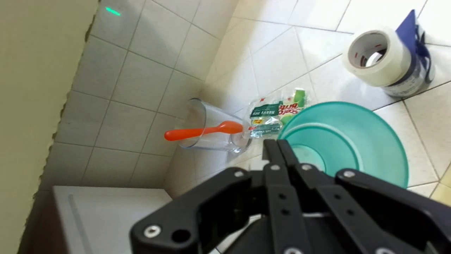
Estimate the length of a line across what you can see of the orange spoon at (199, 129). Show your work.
Physical span ≈ 15.0 cm
Edge pixels: (164, 134), (242, 125)
Span in pixels = √((242 − 164)² + (134 − 125)²) = 79 px
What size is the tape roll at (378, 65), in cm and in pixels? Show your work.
Physical span ≈ 7.0 cm
Edge pixels: (353, 37), (404, 74)
Span in pixels = √((404 − 353)² + (74 − 37)²) = 63 px
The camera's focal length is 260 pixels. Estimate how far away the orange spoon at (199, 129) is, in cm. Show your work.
Distance = focal length × physical span ÷ span in pixels = 260 × 15.0 ÷ 79 = 49.4 cm
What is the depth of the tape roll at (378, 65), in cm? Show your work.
Distance = focal length × physical span ÷ span in pixels = 260 × 7.0 ÷ 63 = 28.9 cm
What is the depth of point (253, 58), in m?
0.554
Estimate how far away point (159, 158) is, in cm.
67.2
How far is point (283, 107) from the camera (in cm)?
45.1
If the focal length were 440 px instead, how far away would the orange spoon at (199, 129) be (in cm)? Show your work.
Distance = focal length × physical span ÷ span in pixels = 440 × 15.0 ÷ 79 = 83.5 cm
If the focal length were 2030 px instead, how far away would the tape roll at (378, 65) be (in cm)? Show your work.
Distance = focal length × physical span ÷ span in pixels = 2030 × 7.0 ÷ 63 = 225.6 cm
